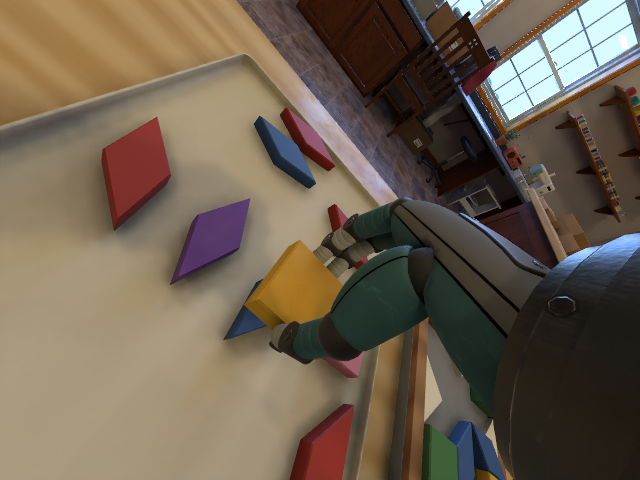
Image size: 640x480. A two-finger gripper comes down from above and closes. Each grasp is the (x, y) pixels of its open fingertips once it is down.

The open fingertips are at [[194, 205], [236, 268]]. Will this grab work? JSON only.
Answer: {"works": true}

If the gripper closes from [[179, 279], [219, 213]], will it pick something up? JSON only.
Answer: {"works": false, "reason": "too_narrow"}

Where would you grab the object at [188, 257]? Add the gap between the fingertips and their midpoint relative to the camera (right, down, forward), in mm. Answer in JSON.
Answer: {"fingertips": [[191, 206], [232, 270]], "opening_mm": 58, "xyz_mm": [-84, -1, 195]}

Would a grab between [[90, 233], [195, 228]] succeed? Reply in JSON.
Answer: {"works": false, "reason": "slips"}

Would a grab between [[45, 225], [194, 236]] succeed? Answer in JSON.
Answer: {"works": false, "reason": "slips"}

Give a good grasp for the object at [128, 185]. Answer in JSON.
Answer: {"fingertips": [[77, 165], [181, 175]]}

